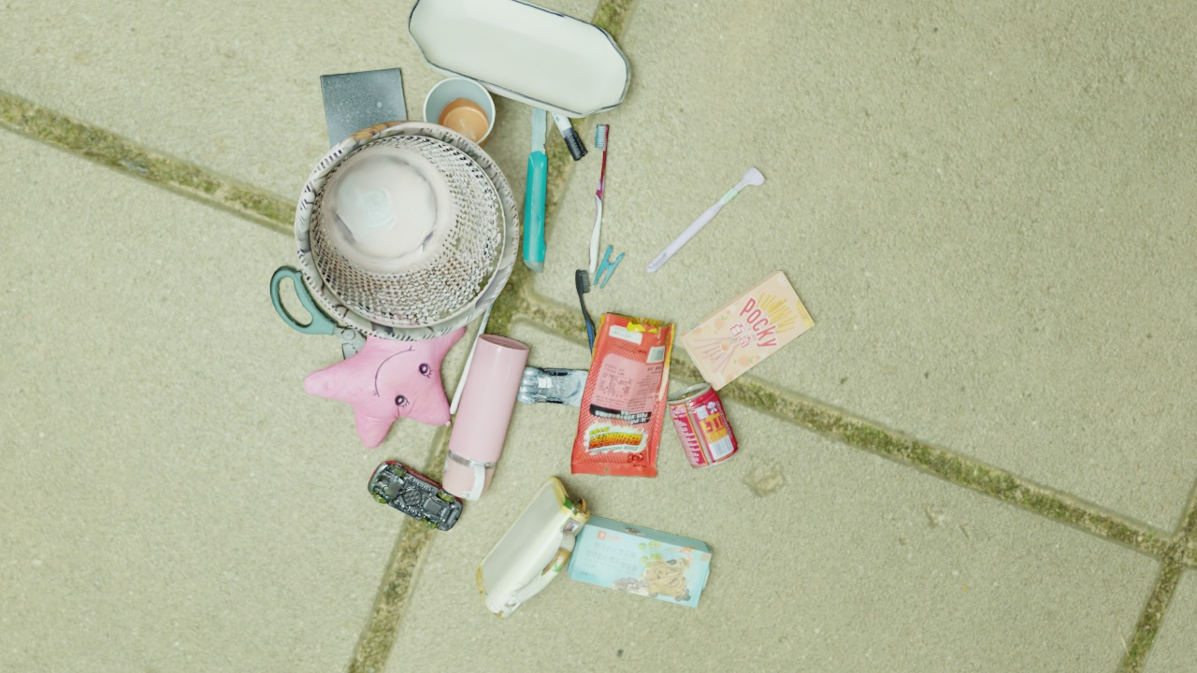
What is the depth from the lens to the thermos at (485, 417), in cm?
104.6
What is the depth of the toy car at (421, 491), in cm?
107.1
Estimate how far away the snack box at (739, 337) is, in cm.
110.1
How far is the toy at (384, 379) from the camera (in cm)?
104.2
